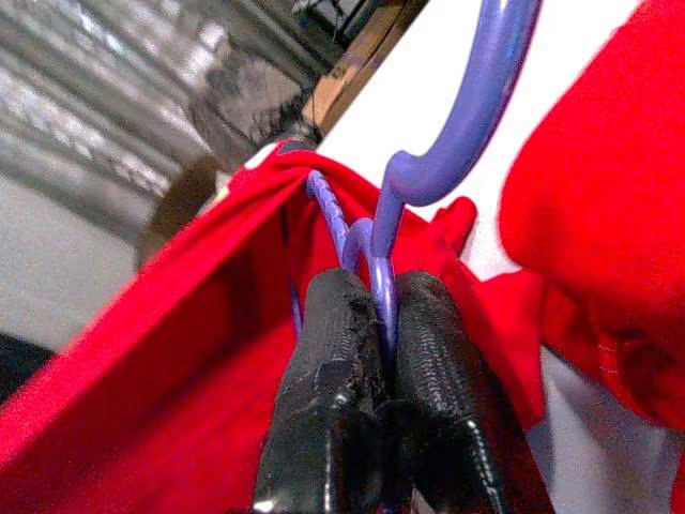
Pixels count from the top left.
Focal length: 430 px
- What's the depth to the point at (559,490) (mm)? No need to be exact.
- approx. 156 millimeters
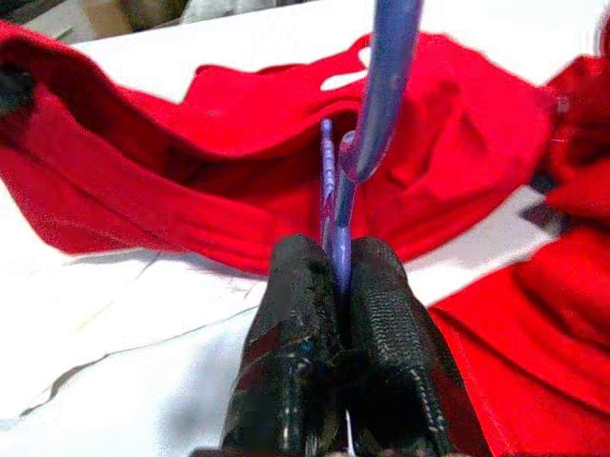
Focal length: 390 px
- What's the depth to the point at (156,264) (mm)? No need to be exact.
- approx. 211 millimeters
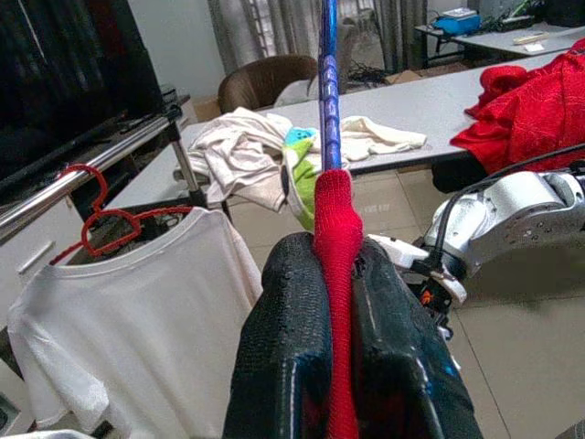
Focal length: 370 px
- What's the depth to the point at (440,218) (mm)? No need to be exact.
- approx. 357 millimeters
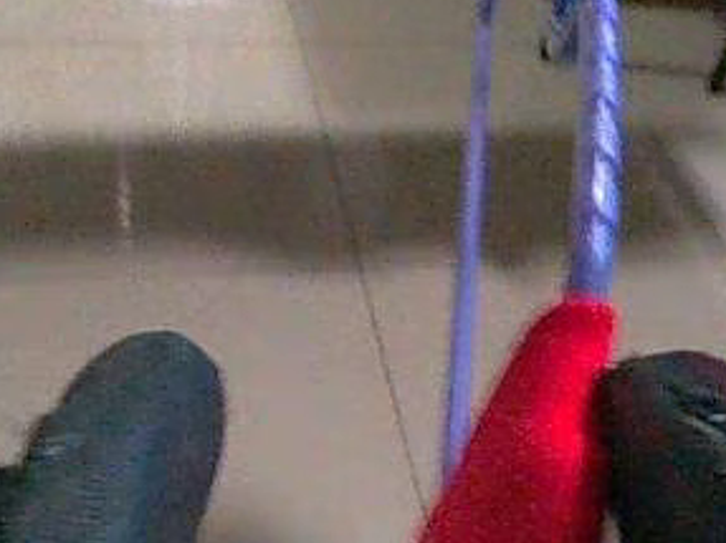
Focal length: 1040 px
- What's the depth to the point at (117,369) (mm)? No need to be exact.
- approx. 91 millimeters
